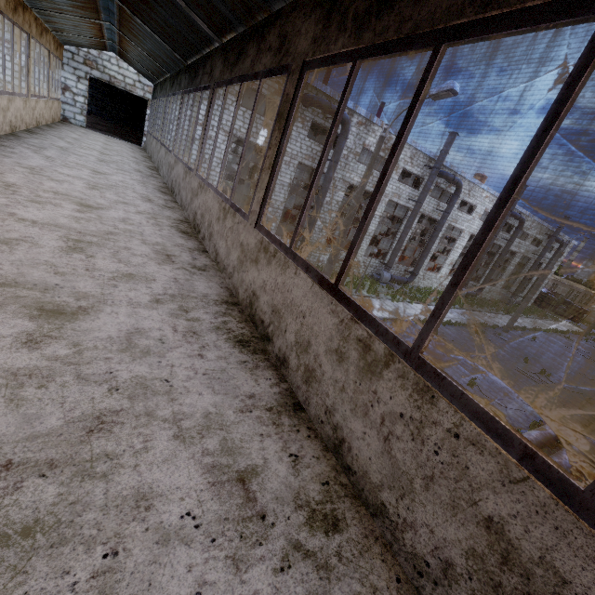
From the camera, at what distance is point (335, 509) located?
1.54m

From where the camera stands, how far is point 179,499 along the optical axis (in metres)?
1.33

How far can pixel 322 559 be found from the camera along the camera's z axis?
132cm

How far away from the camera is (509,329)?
87.8ft

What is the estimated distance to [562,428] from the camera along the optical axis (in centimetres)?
1098

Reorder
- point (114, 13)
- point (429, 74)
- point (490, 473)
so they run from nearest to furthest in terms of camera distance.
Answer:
point (490, 473)
point (429, 74)
point (114, 13)

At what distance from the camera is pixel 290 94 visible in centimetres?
274

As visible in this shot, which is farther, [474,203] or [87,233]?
[474,203]

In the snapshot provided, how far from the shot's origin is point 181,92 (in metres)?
7.62

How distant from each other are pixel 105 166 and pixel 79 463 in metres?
8.38

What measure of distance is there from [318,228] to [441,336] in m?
11.6

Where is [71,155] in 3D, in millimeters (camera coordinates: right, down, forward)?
(-5567, -3487, 7316)

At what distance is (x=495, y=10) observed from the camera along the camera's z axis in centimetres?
127

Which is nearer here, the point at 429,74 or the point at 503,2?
the point at 503,2

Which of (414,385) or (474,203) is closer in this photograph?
(414,385)

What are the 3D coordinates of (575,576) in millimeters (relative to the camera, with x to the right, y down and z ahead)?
(859, 865, 921)

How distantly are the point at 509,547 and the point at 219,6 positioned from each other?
5728mm

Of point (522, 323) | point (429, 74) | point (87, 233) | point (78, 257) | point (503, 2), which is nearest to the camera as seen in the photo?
point (503, 2)

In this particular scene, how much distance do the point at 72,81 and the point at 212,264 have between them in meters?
15.6

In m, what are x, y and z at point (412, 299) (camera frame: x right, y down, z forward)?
(9.46, 0.19, 24.52)

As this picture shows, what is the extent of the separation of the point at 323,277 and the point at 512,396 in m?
17.6

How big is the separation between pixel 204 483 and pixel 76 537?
49 centimetres

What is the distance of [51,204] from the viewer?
13.0 feet
